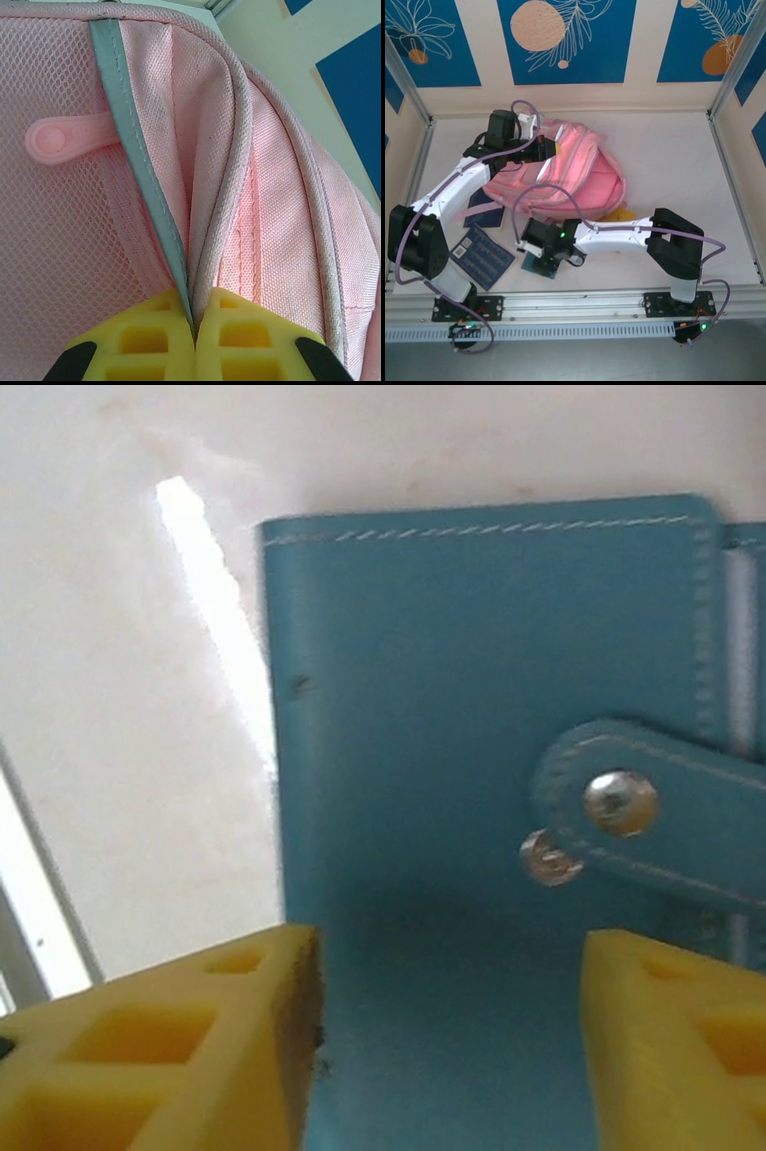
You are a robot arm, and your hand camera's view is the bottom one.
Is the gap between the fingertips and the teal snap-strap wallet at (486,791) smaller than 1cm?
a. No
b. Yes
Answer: a. No
